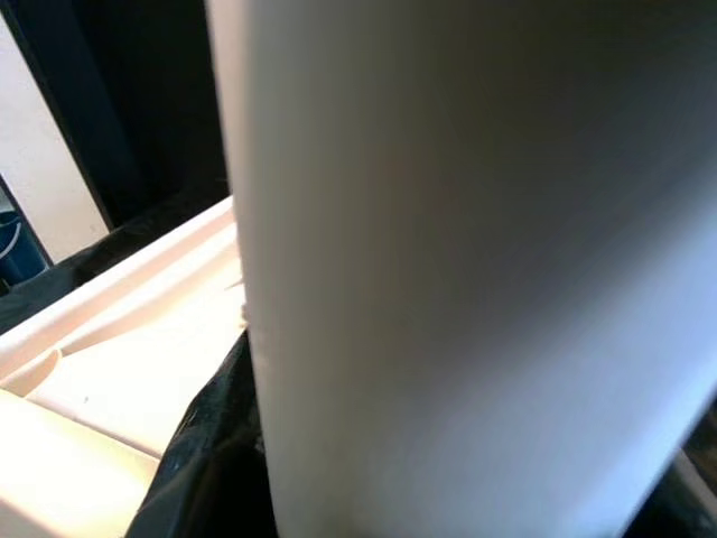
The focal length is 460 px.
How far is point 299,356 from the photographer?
0.210ft

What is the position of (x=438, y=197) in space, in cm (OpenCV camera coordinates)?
(0.9, -0.8, 5.3)

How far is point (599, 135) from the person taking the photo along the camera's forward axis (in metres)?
0.050

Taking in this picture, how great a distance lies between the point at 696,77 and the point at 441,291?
0.036 m

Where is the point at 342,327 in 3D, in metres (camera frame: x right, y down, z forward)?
(-0.002, 0.009, 0.060)

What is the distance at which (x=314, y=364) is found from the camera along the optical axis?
63mm

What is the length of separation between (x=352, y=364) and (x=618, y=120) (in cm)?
4.3

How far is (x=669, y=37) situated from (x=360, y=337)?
0.048 meters

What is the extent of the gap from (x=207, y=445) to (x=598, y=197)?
5.9 centimetres

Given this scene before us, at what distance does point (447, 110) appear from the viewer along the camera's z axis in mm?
51

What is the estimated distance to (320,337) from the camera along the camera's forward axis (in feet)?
0.203

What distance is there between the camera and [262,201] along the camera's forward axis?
2.43 inches

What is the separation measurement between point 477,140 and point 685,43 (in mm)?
23

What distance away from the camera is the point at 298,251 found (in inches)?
2.38

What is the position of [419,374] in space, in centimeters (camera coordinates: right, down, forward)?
(0.8, 1.5, 5.9)

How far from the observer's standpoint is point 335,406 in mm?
63

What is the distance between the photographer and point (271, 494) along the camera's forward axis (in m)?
0.066

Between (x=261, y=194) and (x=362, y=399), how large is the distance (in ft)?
0.102
